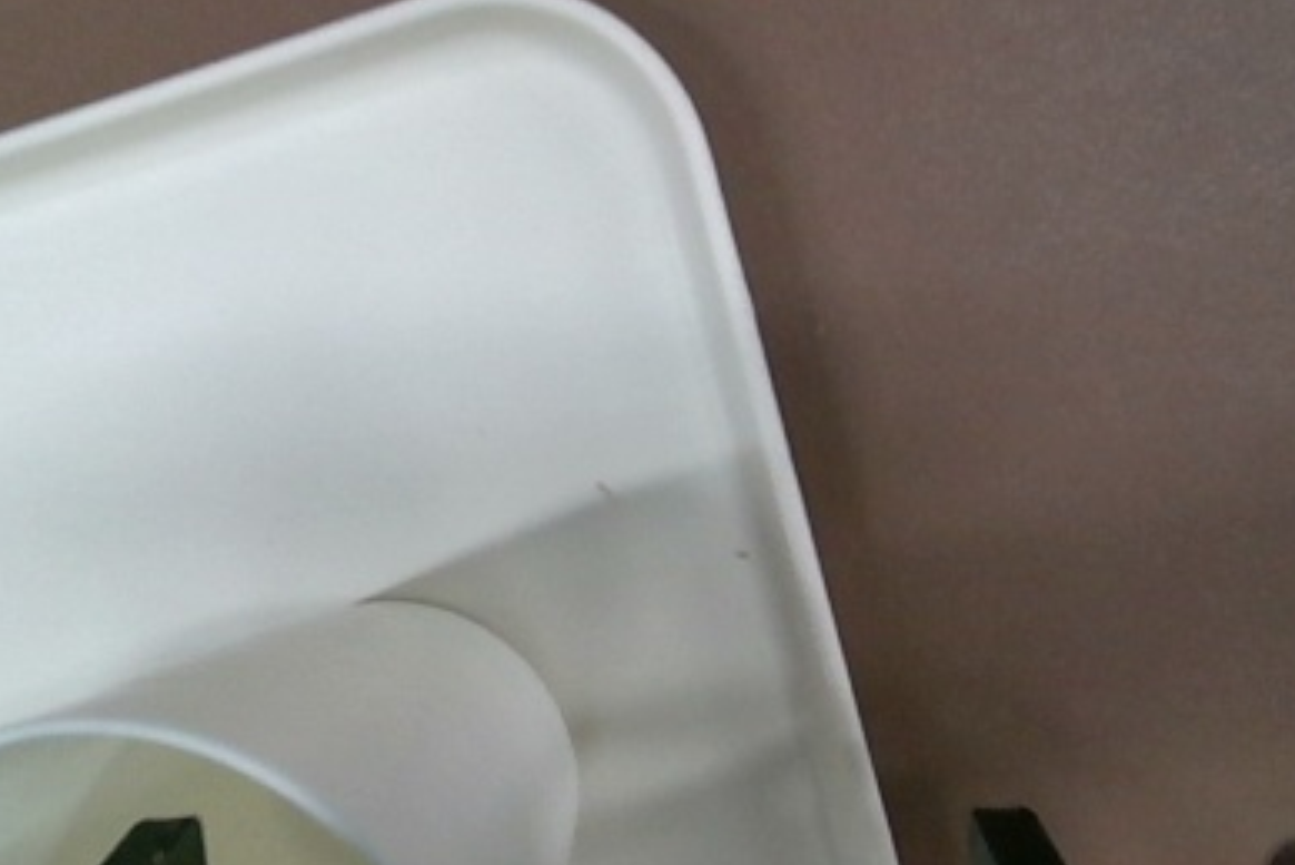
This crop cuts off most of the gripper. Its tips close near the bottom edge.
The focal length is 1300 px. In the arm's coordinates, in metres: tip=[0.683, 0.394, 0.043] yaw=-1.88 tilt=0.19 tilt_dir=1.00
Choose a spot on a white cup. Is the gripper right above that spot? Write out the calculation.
White cup: pixel (372, 759)
Spot straight below the gripper: (649, 720)
Gap right in the picture ≈ -0.020 m
Gap up in the picture ≈ 0.014 m, ignoring height (the point only appears below the landing spot because of the viewpoint)
Picture right, in the arm's axes = (cos(yaw), sin(yaw)) = (cos(-1.88), sin(-1.88)) = (-0.304, -0.953)
Picture up, in the arm's axes = (-sin(yaw), cos(yaw)) = (0.953, -0.304)
Move = gap right · picture right + gap up · picture up = -0.020 · (-0.304, -0.953) + 0.014 · (0.953, -0.304) = (0.019, 0.015) m
New position = tip + move = (0.683, 0.394) + (0.019, 0.015) = (0.702, 0.409) m
Distance to move = √(0.019² + 0.015²) = 0.024 m
Lined up (within 0.02 m)? 0.024 ≥ 0.02, so no
